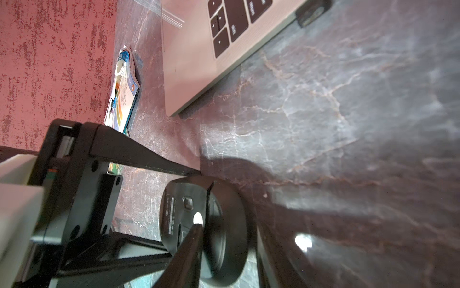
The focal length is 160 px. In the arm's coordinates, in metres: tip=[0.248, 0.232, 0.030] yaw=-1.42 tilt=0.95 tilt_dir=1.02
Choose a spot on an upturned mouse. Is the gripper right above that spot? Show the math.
Upturned mouse: at (224, 207)
Spot straight below the gripper: (228, 233)
Error right in the picture: about 0.003 m
Error up in the picture: about 0.016 m
Picture right, in the arm's axes = (cos(yaw), sin(yaw)) = (cos(-1.42), sin(-1.42)) = (0.150, -0.989)
Picture up, in the arm's axes = (-sin(yaw), cos(yaw)) = (0.989, 0.150)
Move = error right * picture right + error up * picture up = 0.003 * (0.150, -0.989) + 0.016 * (0.989, 0.150) = (0.016, -0.001) m
Target = tip + move = (0.248, 0.232) + (0.016, -0.001) = (0.264, 0.231) m
Distance to move = sqrt(0.016^2 + (-0.001)^2) = 0.016 m
Lined up (within 0.02 m)? 0.016 < 0.02, so yes
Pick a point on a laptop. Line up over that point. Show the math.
Laptop: at (189, 62)
Spot straight below the gripper: (228, 233)
Error right in the picture: about -0.067 m
Error up in the picture: about 0.129 m
Picture right, in the arm's axes = (cos(yaw), sin(yaw)) = (cos(-1.42), sin(-1.42)) = (0.150, -0.989)
Picture up, in the arm's axes = (-sin(yaw), cos(yaw)) = (0.989, 0.150)
Move = error right * picture right + error up * picture up = -0.067 * (0.150, -0.989) + 0.129 * (0.989, 0.150) = (0.118, 0.086) m
Target = tip + move = (0.248, 0.232) + (0.118, 0.086) = (0.366, 0.318) m
Distance to move = sqrt(0.118^2 + 0.086^2) = 0.146 m
Lined up before the move (within 0.02 m)? 0.146 >= 0.02, so no
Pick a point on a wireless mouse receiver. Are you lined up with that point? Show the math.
Wireless mouse receiver: at (312, 11)
Spot straight below the gripper: (228, 233)
Error right in the picture: about 0.046 m
Error up in the picture: about 0.109 m
Picture right, in the arm's axes = (cos(yaw), sin(yaw)) = (cos(-1.42), sin(-1.42)) = (0.150, -0.989)
Picture up, in the arm's axes = (-sin(yaw), cos(yaw)) = (0.989, 0.150)
Move = error right * picture right + error up * picture up = 0.046 * (0.150, -0.989) + 0.109 * (0.989, 0.150) = (0.115, -0.029) m
Target = tip + move = (0.248, 0.232) + (0.115, -0.029) = (0.363, 0.203) m
Distance to move = sqrt(0.115^2 + (-0.029)^2) = 0.119 m
Lined up (within 0.02 m)? 0.119 >= 0.02, so no
